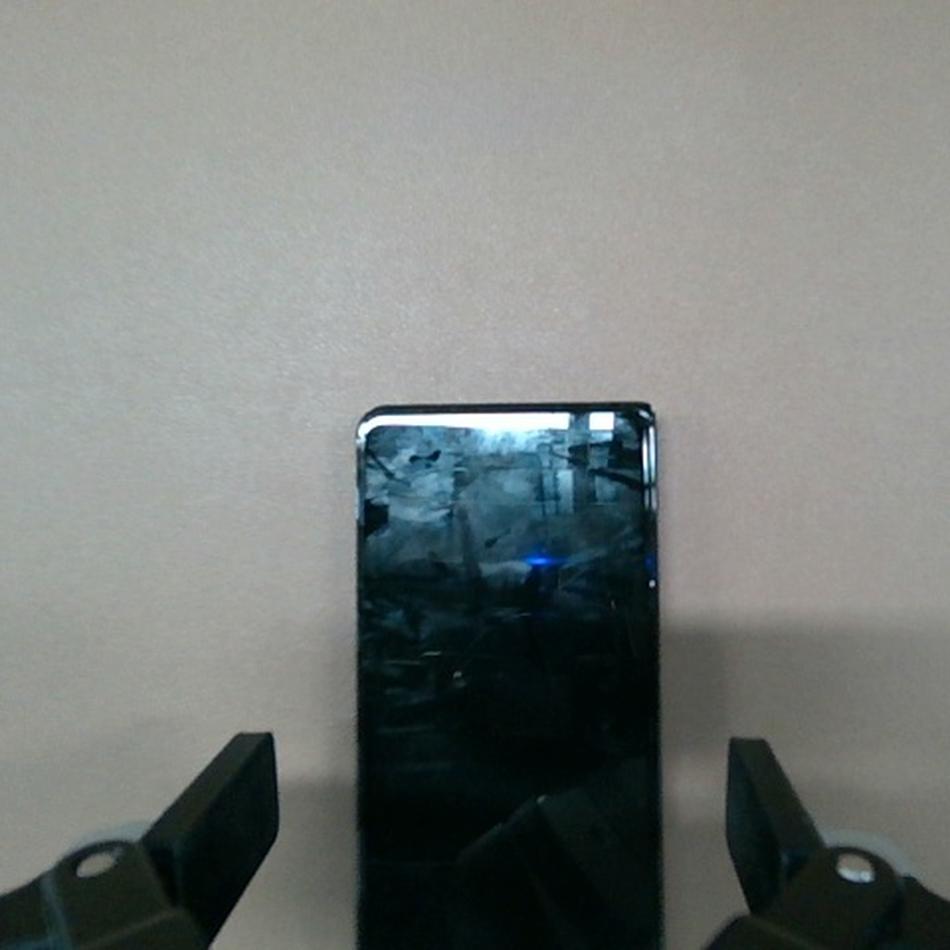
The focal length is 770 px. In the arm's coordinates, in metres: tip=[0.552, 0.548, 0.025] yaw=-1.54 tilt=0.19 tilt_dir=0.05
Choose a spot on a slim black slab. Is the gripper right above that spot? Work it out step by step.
Slim black slab: pixel (507, 675)
Spot straight below the gripper: (512, 738)
Offset right in the picture ≈ -0.001 m
Offset up in the picture ≈ 0.014 m
Picture right, in the arm's axes = (cos(yaw), sin(yaw)) = (cos(-1.54), sin(-1.54)) = (0.031, -1.000)
Picture up, in the arm's axes = (-sin(yaw), cos(yaw)) = (1.000, 0.031)
Move = offset right × picture right + offset up × picture up = -0.001 × (0.031, -1.000) + 0.014 × (1.000, 0.031) = (0.014, 0.001) m
Goal = tip + move = (0.552, 0.548) + (0.014, 0.001) = (0.566, 0.549) m
Distance to move = √(0.014² + 0.001²) = 0.014 m
Lined up (within 0.02 m)? 0.014 < 0.02, so yes
